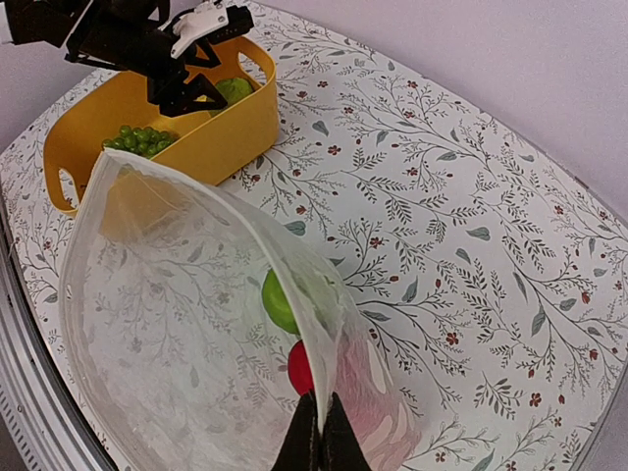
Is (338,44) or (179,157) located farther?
(338,44)

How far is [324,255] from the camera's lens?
14.68 inches

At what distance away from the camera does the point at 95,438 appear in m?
0.288

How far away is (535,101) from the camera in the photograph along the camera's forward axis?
0.393m

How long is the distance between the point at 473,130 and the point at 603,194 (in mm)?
247

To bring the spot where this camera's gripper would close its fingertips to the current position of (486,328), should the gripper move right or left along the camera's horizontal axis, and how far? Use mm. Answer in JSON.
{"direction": "right", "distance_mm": 186}

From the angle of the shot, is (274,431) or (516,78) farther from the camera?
(516,78)

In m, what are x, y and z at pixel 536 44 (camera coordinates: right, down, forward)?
(0.295, -0.252, 0.329)

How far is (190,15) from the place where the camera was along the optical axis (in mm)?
303

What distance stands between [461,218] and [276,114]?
26.3cm

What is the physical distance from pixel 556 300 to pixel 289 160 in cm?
38.7

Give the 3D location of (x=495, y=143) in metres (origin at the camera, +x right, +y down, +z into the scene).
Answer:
(0.265, -0.132, 0.432)

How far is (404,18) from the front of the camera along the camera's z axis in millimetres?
453

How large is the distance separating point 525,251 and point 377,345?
220 millimetres

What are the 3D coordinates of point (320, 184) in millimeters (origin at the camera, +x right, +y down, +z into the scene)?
(6, -60, 414)

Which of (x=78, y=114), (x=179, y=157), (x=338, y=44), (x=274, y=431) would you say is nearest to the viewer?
(x=274, y=431)

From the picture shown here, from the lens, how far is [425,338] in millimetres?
326

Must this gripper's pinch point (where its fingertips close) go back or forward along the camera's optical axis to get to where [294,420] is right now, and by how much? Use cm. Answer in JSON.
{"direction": "back", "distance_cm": 1.8}

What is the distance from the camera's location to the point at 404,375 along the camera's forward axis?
0.311 meters

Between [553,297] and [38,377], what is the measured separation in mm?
673

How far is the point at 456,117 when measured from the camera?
0.456 m

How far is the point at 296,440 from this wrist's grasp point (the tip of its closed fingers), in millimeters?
28

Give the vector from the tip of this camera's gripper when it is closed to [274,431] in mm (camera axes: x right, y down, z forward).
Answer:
(-42, 142, 195)

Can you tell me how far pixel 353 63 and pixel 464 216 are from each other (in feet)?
1.072

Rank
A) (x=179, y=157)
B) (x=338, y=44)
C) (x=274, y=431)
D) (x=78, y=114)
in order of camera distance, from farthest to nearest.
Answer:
(x=338, y=44) → (x=78, y=114) → (x=179, y=157) → (x=274, y=431)

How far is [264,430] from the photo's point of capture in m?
0.288

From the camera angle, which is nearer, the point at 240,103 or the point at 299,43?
the point at 240,103
